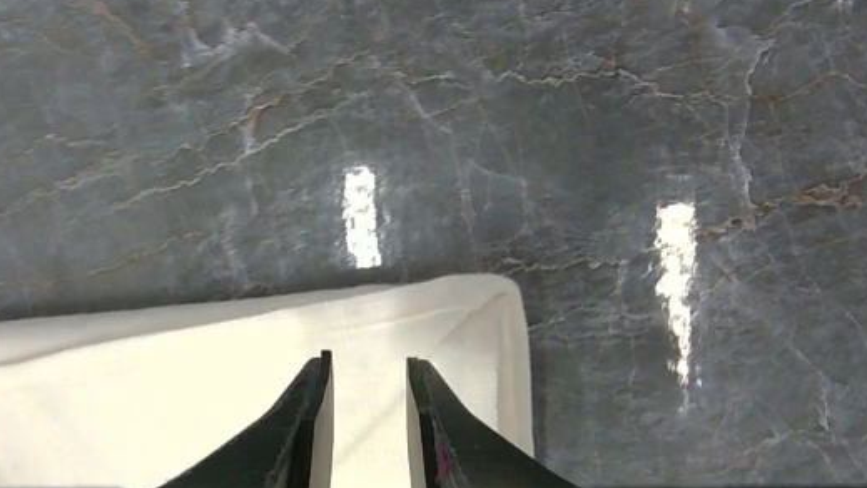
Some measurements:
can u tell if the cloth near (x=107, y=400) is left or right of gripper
Left, judging by the image.
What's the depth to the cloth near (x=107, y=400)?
The depth is 230 mm.
